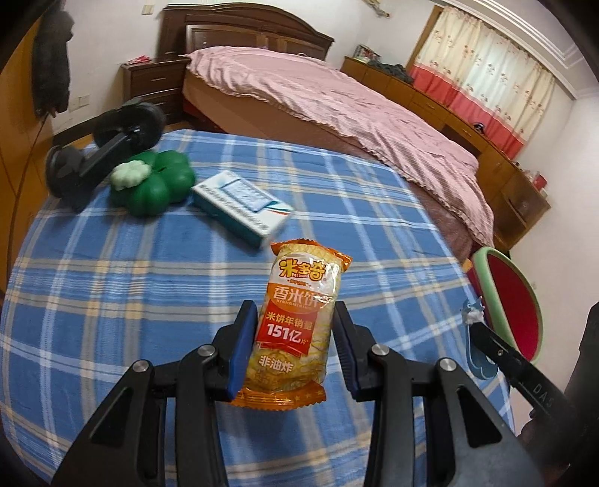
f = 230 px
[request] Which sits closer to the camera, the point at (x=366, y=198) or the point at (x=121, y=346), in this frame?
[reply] the point at (x=121, y=346)
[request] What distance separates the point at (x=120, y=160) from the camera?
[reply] about 186 millimeters
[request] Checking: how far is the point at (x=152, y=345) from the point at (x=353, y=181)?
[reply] about 315 millimeters
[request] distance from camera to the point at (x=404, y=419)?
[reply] about 45 millimeters
